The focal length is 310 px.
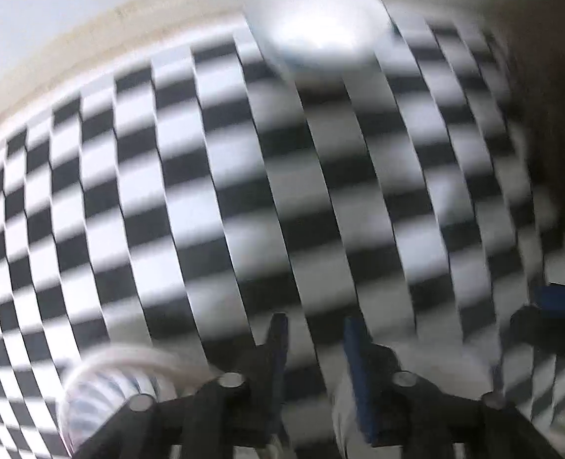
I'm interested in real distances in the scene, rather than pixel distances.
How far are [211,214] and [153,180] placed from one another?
2.39 inches

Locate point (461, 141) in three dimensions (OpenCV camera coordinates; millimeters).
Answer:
(171, -88, 247)

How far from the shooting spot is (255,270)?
0.231 meters

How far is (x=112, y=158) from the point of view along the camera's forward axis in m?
0.238

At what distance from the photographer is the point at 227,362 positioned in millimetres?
222

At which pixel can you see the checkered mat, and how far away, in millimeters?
(223, 183), 238 millimeters

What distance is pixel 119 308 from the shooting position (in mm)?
225

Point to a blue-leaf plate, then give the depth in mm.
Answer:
(114, 391), 185 mm

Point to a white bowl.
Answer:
(317, 30)

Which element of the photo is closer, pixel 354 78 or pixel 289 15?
pixel 289 15

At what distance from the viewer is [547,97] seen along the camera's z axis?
175 mm

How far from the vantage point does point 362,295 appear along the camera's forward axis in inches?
9.03

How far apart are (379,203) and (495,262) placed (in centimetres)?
13.2

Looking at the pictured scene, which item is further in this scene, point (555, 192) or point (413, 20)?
point (413, 20)

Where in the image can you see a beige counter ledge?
(40, 70)

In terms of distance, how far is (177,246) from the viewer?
0.759ft

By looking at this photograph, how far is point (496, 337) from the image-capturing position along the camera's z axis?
0.224 meters

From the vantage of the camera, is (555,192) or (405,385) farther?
(555,192)

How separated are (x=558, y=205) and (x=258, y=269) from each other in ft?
1.010

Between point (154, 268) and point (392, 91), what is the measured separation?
26.3cm

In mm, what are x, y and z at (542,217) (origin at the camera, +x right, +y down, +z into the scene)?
(282, -17, 239)
